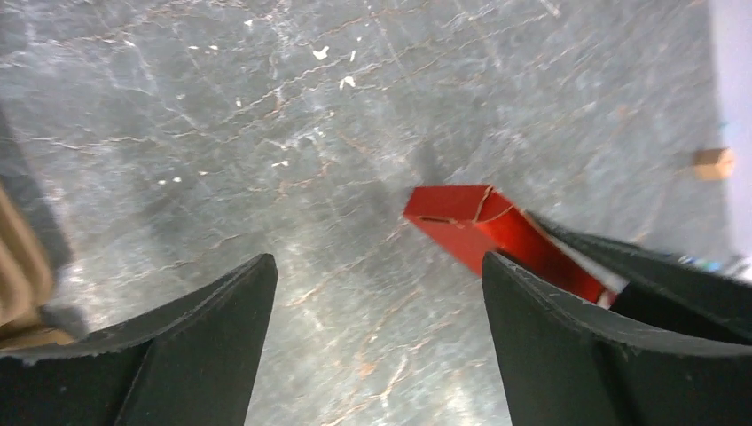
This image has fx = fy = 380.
how far is the red paper box seen at (476, 224) off the gripper centerline, left or right in inches? No need to be exact.
=> Right: 2 inches.
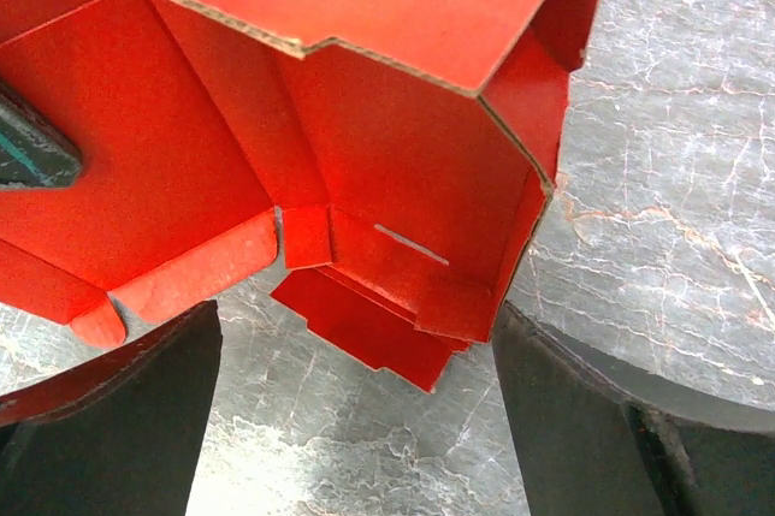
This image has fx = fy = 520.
how far is the red paper box seen at (287, 124) off the gripper centerline, left or right in inches? No need to be exact.
=> Left: 1 inch.
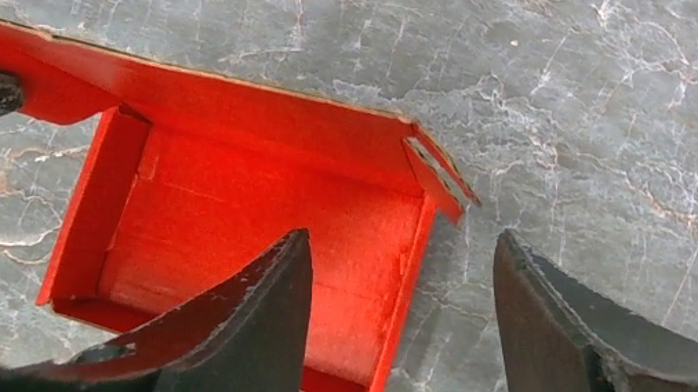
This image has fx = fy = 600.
how far is the box seen at (229, 163) off the gripper centerline, left or right in inches? No need to be exact.
=> Left: 3 inches.
